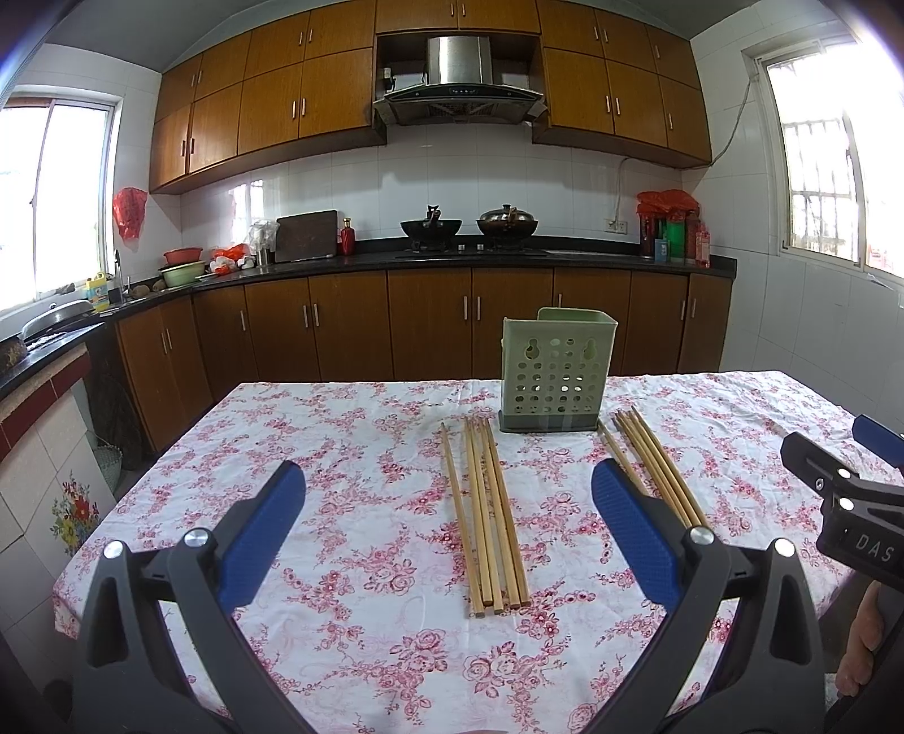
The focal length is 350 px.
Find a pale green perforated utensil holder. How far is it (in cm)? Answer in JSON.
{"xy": [557, 358], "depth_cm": 38.4}
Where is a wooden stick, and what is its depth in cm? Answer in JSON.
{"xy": [491, 470], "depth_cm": 34.9}
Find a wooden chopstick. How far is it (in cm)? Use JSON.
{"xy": [469, 444], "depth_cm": 39.6}
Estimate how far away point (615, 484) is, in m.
0.100
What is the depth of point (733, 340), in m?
1.535
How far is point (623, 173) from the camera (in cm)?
180.5
